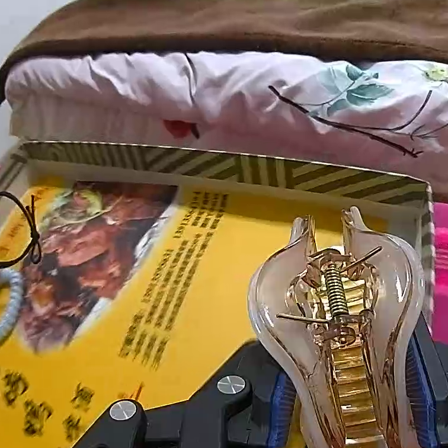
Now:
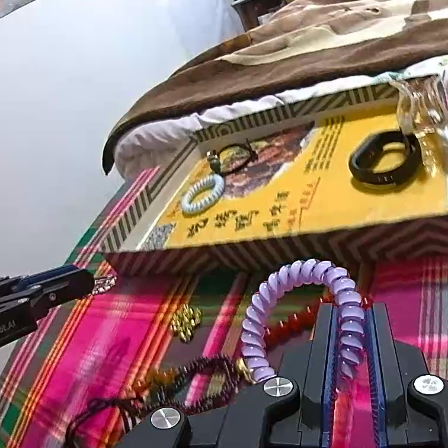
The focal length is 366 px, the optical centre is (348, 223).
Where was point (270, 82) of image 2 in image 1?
[191, 31]
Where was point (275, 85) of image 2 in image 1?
[194, 38]
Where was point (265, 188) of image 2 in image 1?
[66, 350]
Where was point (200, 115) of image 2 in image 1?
[93, 61]
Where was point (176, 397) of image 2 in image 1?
out of view
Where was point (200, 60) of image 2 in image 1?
out of view
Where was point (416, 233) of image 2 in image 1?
out of view
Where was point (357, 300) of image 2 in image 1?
out of view
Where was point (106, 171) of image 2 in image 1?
out of view
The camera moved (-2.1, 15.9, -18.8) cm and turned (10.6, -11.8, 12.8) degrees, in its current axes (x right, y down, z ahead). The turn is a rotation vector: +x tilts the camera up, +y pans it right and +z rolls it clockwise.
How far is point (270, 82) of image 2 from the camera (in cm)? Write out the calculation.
Same point in image 1: (191, 31)
Lens distortion: too large to triangulate
Estimated depth ~ 75.8 cm
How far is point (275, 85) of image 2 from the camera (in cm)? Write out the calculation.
Same point in image 1: (194, 38)
Lens distortion: too large to triangulate
Estimated depth ~ 74.1 cm
